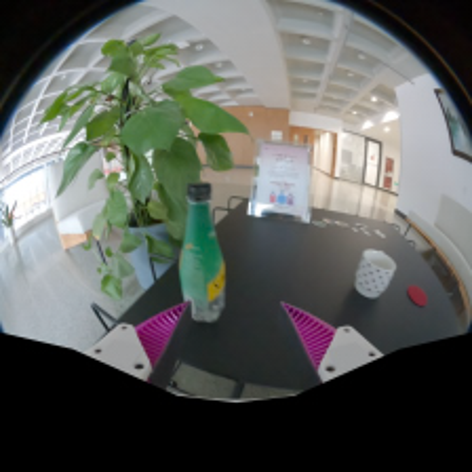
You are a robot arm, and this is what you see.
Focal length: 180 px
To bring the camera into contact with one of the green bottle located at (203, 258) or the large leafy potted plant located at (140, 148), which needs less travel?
the green bottle
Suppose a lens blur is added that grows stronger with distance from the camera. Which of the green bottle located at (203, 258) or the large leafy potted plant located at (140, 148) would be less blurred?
the green bottle
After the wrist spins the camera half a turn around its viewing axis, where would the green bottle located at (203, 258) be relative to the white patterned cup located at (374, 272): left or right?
right
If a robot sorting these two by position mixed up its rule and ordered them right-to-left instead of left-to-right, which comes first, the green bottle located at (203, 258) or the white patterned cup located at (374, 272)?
the white patterned cup
